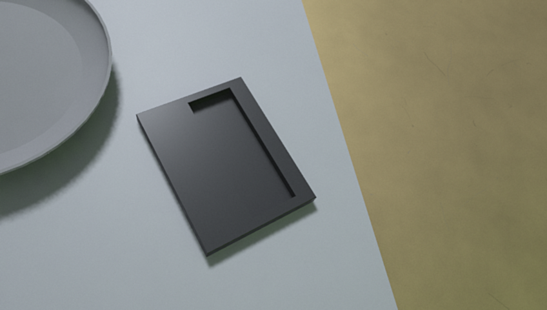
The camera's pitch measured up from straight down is 28°.
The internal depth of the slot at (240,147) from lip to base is 7 millimeters.
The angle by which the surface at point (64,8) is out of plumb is 62°.
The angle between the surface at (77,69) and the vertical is 90°.
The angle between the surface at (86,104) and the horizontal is 30°.
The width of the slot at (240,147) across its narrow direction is 33 millimeters.
